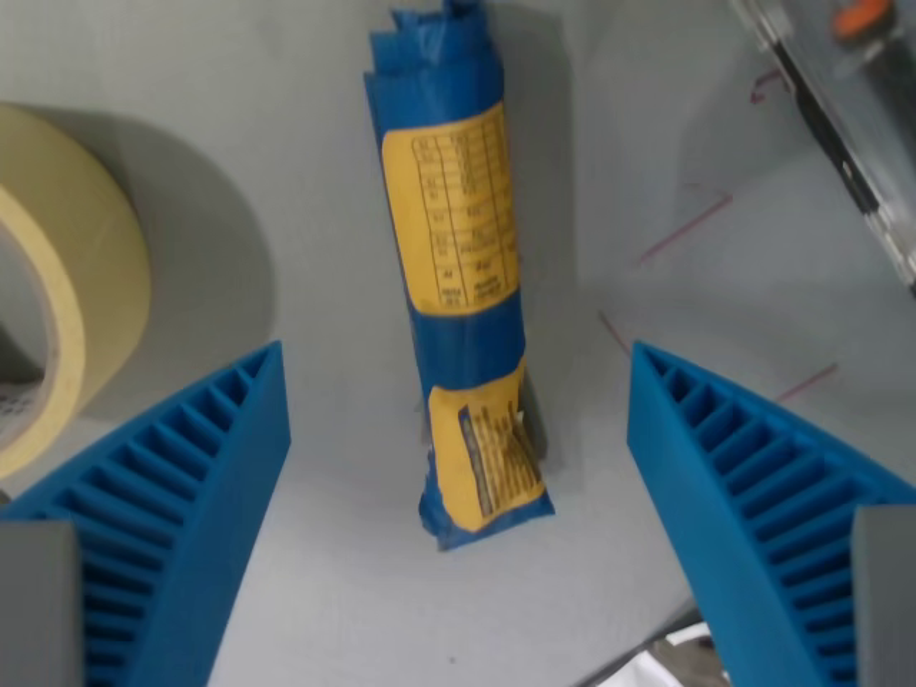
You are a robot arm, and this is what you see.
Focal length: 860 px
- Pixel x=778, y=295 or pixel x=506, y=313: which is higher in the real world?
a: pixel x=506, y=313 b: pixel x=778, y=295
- a
